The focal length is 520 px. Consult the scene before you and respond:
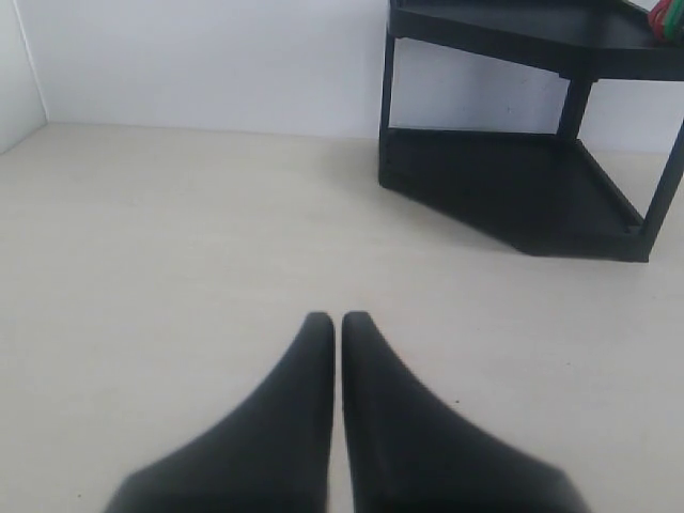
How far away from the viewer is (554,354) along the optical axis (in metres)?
0.371

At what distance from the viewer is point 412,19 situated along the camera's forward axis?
18.50 inches

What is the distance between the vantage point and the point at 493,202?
20.23 inches

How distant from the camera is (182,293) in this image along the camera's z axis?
1.393ft

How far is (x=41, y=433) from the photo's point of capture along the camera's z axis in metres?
0.316

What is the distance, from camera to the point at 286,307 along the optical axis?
0.410 meters

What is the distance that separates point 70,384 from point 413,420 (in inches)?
13.46

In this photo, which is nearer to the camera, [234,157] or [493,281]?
[493,281]

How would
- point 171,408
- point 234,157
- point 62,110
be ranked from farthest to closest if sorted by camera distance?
point 62,110
point 234,157
point 171,408

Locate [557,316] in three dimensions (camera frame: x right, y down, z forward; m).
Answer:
(0.166, 0.064, 0.405)

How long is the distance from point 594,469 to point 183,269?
331 millimetres

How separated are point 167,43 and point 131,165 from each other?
16.1cm

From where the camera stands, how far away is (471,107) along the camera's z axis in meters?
0.660

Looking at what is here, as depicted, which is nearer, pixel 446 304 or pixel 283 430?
pixel 283 430

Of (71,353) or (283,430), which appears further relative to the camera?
(71,353)

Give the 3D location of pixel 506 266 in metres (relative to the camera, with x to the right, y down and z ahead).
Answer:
(0.144, 0.029, 0.458)

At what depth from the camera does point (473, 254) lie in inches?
18.55

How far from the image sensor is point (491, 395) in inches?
13.36

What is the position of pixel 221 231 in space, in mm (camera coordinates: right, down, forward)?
(-113, -1, 501)

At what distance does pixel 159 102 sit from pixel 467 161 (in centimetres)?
40.4

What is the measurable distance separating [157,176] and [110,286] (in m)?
0.196

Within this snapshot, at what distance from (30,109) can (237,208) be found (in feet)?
1.186

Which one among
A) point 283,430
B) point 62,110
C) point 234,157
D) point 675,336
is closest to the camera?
point 283,430
